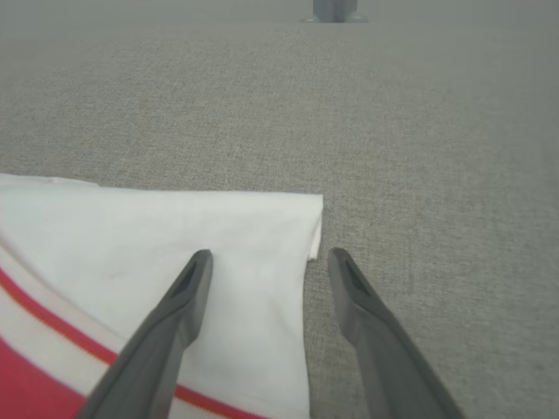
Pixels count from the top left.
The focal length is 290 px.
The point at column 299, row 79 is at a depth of 8 inches.
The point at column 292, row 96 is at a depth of 7 inches.
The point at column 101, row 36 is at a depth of 11 inches.
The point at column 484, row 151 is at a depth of 6 inches.
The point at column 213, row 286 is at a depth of 4 inches.
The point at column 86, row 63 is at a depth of 9 inches.
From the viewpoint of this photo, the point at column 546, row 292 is 4 inches away.
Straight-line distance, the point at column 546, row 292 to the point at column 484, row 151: 3 inches.
